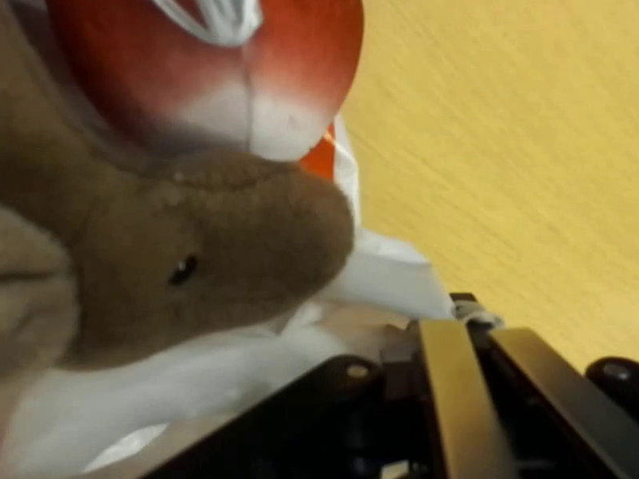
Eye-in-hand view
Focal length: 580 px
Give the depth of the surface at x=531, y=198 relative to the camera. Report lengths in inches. 12.2 inches.
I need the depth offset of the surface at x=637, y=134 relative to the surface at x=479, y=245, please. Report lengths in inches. 2.5 inches.
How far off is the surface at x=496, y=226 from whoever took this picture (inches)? 11.8 inches.
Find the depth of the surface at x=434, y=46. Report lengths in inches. 10.1 inches.
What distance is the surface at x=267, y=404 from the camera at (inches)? 4.2 inches.
